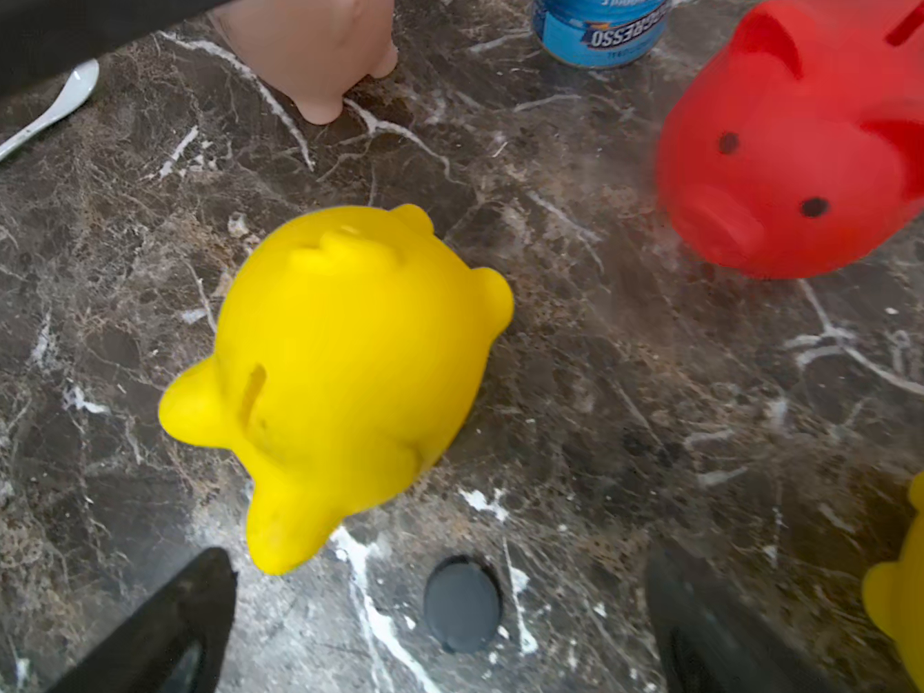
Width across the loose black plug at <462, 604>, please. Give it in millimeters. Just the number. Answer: 36
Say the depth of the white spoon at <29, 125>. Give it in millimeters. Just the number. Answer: 317
